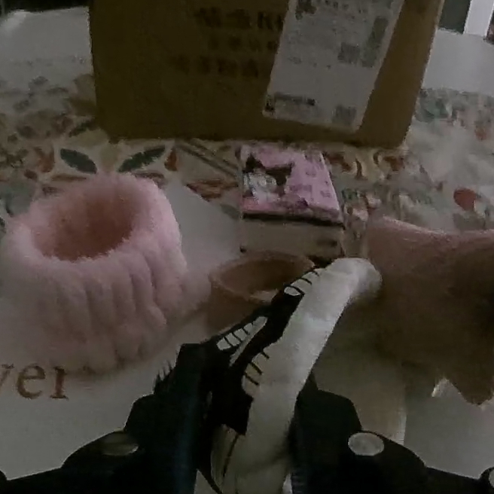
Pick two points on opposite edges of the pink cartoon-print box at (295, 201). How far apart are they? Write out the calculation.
True span ≈ 5.2 cm
Edge pixels: (240, 201), (338, 201)
Apparent span = 338 - 240 = 98 px
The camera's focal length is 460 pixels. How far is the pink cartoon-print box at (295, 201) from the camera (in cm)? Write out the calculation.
Depth = focal length × true span / apparent span = 460 × 5.2 / 98 = 24.4 cm
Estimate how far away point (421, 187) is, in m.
0.308
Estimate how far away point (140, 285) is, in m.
0.165
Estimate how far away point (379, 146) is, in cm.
34.3
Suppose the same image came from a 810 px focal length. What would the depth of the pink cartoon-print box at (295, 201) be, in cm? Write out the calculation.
Depth = focal length × true span / apparent span = 810 × 5.2 / 98 = 43.0 cm
